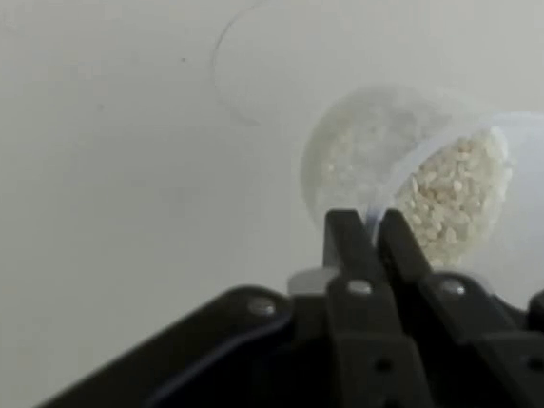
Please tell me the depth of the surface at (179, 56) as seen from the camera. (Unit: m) 0.252
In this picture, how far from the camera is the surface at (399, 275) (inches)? 5.5
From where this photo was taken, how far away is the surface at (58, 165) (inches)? 10.1
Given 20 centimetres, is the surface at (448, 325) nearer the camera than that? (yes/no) yes
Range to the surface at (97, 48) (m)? 0.245
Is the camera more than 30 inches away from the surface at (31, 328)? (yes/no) no
